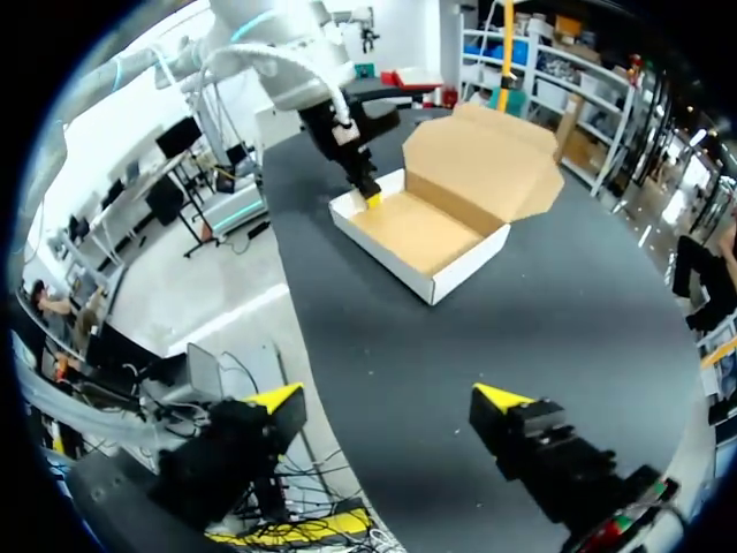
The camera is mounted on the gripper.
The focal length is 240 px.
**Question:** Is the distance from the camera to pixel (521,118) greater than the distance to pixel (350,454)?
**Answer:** yep

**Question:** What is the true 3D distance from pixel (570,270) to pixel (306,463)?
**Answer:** 97.7 cm

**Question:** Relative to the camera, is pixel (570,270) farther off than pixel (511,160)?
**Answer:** yep

